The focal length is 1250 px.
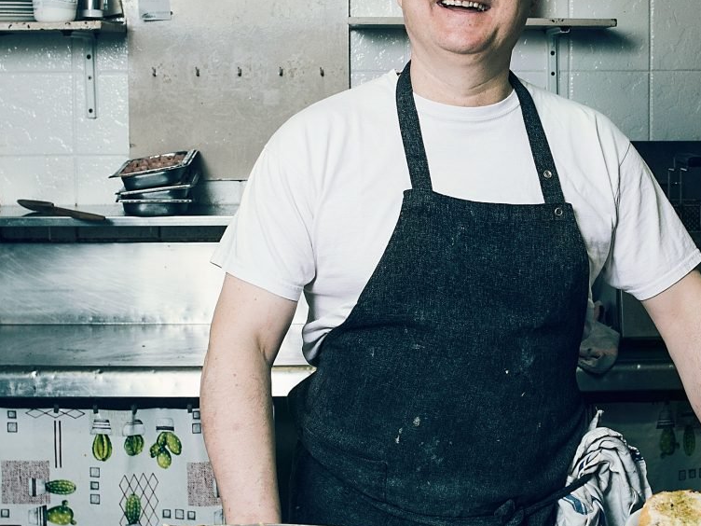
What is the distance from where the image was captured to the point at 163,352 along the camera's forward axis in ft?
10.7

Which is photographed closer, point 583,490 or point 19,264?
point 583,490

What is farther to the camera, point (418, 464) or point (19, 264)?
point (19, 264)

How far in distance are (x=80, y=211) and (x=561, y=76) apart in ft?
4.60

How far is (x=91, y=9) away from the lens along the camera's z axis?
3453 millimetres

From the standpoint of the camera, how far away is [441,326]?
1960 millimetres

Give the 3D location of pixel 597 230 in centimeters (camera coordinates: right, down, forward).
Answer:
(41, -5, 205)

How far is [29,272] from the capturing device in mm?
3616

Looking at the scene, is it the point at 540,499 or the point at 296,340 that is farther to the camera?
the point at 296,340

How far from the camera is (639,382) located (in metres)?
2.98

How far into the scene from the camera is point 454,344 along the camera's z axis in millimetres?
1960

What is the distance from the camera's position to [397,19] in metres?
3.41

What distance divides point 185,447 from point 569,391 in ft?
4.49

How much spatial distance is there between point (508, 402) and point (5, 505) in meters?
1.69

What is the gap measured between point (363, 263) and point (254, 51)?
5.96ft

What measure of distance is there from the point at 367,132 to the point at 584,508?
2.26ft

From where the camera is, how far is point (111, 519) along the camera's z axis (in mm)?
3178

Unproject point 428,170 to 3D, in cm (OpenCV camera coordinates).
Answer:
(12, -15, 199)

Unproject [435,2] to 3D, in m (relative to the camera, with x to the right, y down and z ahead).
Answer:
(0.14, -0.42, 1.98)

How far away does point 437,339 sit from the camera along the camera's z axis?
1.96 metres

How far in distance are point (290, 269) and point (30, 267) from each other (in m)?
1.83
